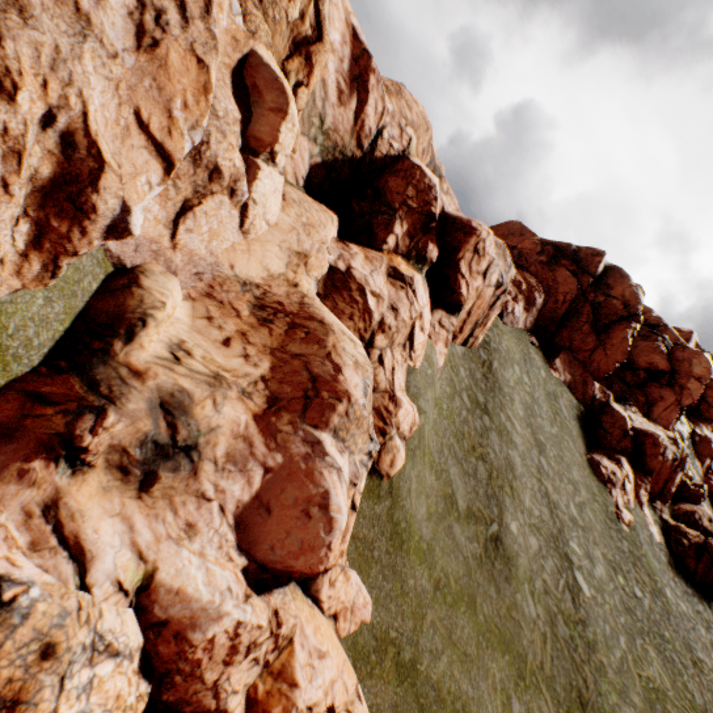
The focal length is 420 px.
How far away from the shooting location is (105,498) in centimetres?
681

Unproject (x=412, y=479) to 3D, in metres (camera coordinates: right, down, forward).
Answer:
(2.11, 4.59, 15.81)

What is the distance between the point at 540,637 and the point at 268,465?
1837 centimetres

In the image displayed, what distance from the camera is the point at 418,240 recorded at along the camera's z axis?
19.8 metres

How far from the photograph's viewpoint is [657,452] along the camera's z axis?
38.7m

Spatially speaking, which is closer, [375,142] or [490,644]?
[490,644]

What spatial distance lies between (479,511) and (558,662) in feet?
25.1

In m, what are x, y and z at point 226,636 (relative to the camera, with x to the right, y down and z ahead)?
(-2.14, 4.59, 6.98)

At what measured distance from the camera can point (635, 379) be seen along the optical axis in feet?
156

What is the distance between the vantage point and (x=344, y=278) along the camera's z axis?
48.7ft

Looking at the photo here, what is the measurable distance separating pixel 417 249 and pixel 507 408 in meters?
12.8

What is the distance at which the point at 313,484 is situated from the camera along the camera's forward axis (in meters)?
8.67

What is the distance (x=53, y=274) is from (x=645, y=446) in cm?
4580

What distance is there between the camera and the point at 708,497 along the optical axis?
51.9 meters

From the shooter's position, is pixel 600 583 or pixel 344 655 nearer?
pixel 344 655

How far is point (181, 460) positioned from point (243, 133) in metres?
8.30

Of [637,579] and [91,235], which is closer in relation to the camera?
[91,235]

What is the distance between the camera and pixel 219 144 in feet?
32.3

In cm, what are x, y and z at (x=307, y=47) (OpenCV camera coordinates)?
(-169, -1074, 1449)

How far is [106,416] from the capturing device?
6.51m

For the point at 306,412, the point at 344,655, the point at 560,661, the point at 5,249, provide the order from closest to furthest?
1. the point at 5,249
2. the point at 306,412
3. the point at 344,655
4. the point at 560,661

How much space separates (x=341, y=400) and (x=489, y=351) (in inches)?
814

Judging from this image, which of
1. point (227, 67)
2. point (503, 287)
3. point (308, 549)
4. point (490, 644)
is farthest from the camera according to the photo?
point (503, 287)
